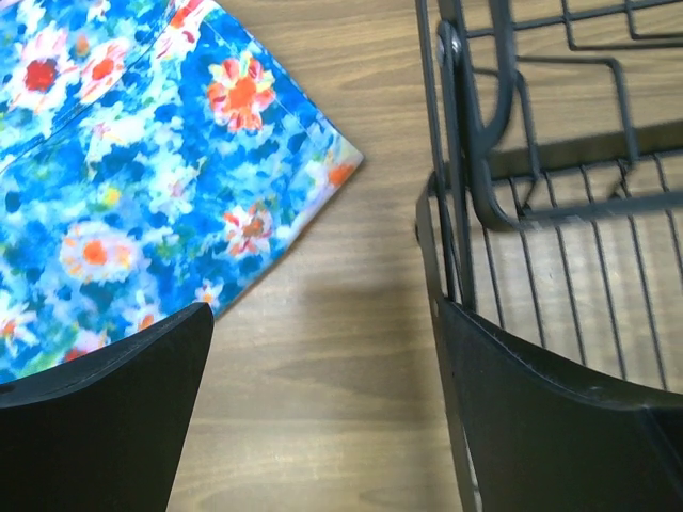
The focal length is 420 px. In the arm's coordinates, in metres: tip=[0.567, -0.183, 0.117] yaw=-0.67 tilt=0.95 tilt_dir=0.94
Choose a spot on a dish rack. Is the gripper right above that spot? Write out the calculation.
Dish rack: at (551, 251)
Where the gripper would land: (342, 305)
Offset right in the picture ≈ 0.114 m
Offset up in the picture ≈ 0.029 m
Picture right, in the arm's axes = (cos(yaw), sin(yaw)) = (cos(-0.67), sin(-0.67)) = (0.784, -0.621)
Picture up, in the arm's axes = (-sin(yaw), cos(yaw)) = (0.621, 0.784)
Move = offset right × picture right + offset up × picture up = 0.114 × (0.784, -0.621) + 0.029 × (0.621, 0.784) = (0.107, -0.048) m
New position = tip + move = (0.567, -0.183) + (0.107, -0.048) = (0.674, -0.231) m
Distance to move = √(0.107² + (-0.048)²) = 0.117 m
Lined up (within 0.02 m)? 0.117 ≥ 0.02, so no
